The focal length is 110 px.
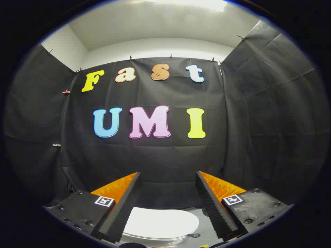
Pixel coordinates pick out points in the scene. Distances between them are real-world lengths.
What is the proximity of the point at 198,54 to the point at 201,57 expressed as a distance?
90 mm

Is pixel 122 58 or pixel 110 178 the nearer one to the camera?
pixel 110 178

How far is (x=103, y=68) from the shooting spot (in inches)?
47.33

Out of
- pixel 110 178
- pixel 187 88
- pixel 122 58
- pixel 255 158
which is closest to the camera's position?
pixel 255 158

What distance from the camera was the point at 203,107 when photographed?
1.05 meters

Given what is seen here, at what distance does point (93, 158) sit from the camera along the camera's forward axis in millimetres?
938

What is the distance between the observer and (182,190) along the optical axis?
0.86 meters

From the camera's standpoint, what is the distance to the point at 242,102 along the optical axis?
33.52 inches

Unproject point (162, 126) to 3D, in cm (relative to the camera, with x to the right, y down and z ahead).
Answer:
(-2.9, 2.2, 99.3)

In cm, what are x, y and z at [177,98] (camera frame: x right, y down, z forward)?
(11.5, -28.5, 107.7)

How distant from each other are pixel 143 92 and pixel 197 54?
1125 millimetres

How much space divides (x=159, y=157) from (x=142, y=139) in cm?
23.8

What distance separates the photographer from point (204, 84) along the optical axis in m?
1.15

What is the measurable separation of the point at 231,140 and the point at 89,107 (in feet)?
4.99

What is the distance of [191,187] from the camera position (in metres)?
0.87

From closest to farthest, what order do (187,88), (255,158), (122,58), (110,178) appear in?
1. (255,158)
2. (110,178)
3. (187,88)
4. (122,58)

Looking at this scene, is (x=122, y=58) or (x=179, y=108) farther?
(x=122, y=58)

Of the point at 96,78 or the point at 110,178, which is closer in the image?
the point at 110,178

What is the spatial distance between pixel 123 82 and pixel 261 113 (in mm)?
1368

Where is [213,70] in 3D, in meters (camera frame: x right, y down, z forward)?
(0.607, -0.800, 1.206)

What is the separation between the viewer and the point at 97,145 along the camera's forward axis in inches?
37.88

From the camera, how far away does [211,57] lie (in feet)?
4.34

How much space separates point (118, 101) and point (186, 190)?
1.21 meters
